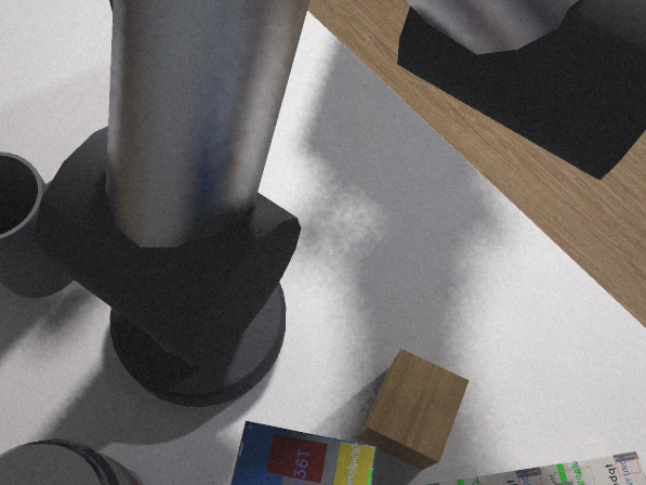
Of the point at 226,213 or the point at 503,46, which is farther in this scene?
the point at 226,213

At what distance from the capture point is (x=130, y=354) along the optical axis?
1.583ft

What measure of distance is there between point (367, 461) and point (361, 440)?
0.689ft

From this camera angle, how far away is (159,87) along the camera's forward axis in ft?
0.865

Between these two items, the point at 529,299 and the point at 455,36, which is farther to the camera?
the point at 529,299

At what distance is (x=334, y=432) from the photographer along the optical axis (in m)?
0.502

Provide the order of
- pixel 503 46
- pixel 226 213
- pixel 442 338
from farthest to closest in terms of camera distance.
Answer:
pixel 442 338
pixel 226 213
pixel 503 46

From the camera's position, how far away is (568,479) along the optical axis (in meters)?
0.460

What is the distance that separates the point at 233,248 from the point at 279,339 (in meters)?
0.184

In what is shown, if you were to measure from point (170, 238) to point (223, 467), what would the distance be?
0.236m

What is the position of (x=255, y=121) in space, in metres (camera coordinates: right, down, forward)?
(-0.030, -0.054, 0.289)

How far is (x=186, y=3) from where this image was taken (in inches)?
9.32

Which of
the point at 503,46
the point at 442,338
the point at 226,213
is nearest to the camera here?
the point at 503,46

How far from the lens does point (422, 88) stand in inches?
69.83

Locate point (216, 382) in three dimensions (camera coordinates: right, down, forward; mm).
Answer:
(-79, 105, 478)

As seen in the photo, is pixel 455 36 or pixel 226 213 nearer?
pixel 455 36

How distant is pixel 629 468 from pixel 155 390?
354 mm

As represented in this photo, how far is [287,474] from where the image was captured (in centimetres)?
29.1

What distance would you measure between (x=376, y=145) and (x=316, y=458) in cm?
38.1

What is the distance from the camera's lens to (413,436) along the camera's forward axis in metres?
0.448

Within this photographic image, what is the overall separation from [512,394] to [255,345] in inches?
8.45

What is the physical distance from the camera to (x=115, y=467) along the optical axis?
39.7cm

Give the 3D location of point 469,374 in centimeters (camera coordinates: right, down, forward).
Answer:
(12.1, 10.9, 52.8)
